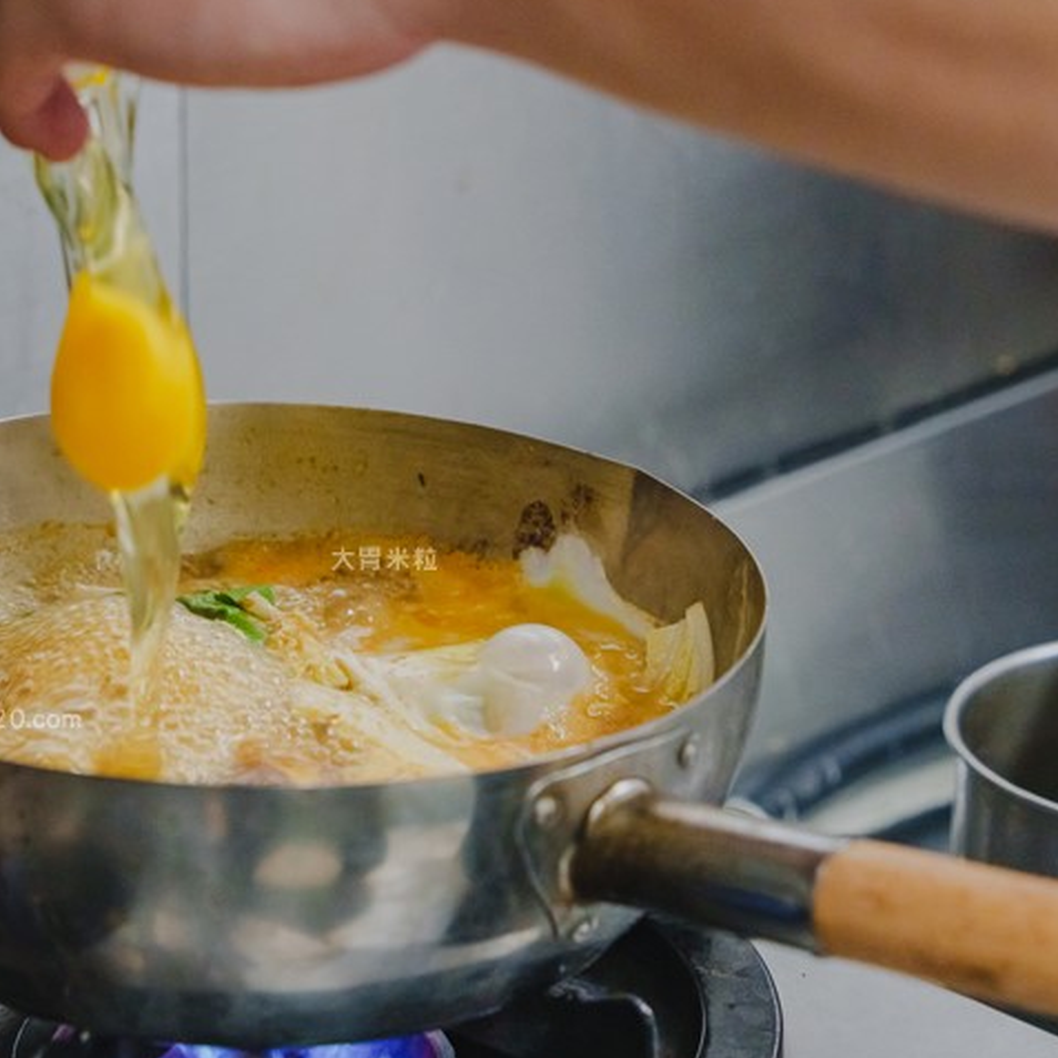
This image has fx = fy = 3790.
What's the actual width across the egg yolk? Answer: 31 millimeters
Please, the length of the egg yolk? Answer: 45 millimeters
